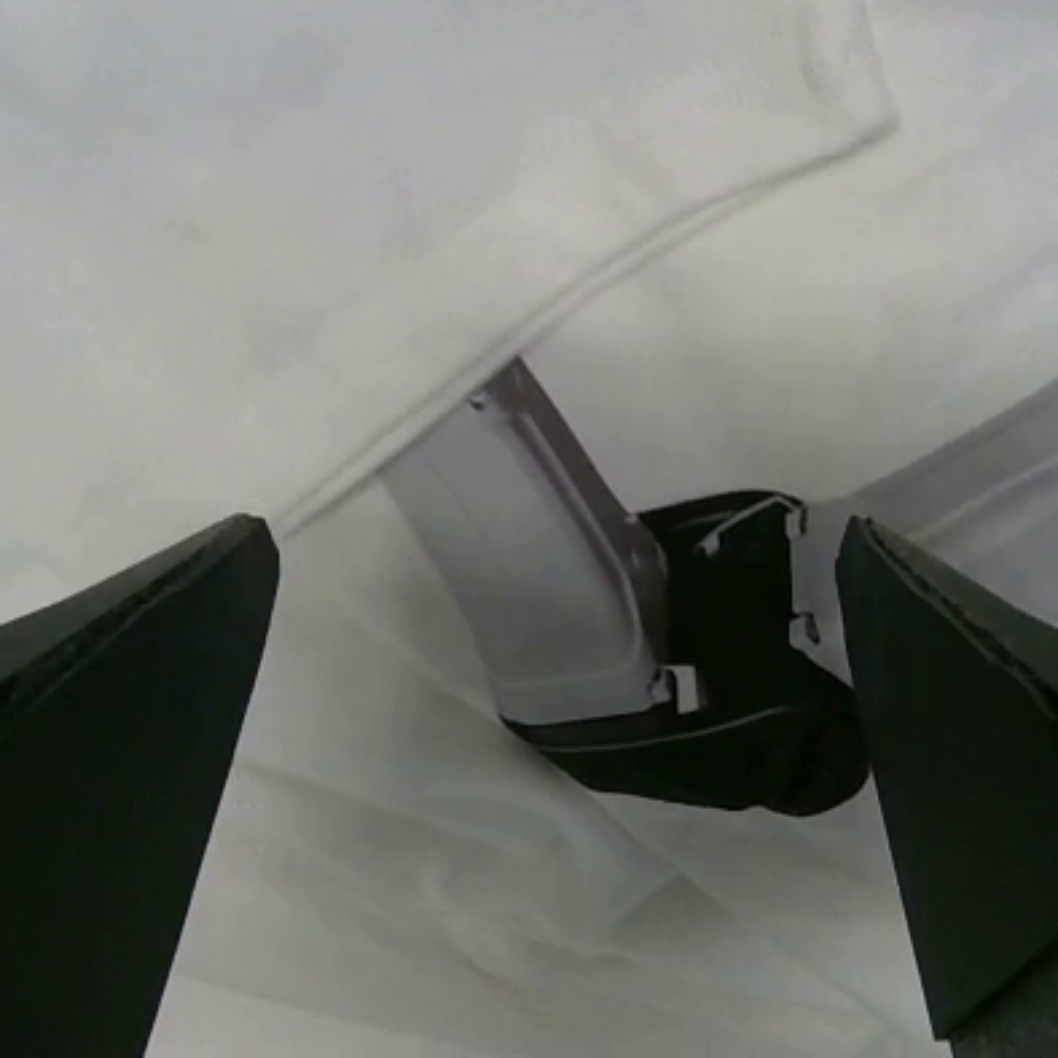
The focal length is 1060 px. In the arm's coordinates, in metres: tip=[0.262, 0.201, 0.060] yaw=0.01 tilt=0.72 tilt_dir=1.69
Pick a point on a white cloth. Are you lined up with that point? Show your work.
White cloth: pixel (100, 38)
Spot straight below the gripper: (588, 476)
Error right in the picture ≈ -0.088 m
Error up in the picture ≈ 0.078 m
Picture right, in the arm's axes = (cos(yaw), sin(yaw)) = (cos(0.01), sin(0.01)) = (1.000, 0.010)
Picture up, in the arm's axes = (-sin(yaw), cos(yaw)) = (-0.010, 1.000)
Move = error right × picture right + error up × picture up = -0.088 × (1.000, 0.010) + 0.078 × (-0.010, 1.000) = (-0.089, 0.077) m
New position = tip + move = (0.262, 0.201) + (-0.089, 0.077) = (0.173, 0.278) m
Length of the move = √((-0.089)² + 0.077²) = 0.118 m
Lined up (within 0.02 m)? 0.118 ≥ 0.02, so no
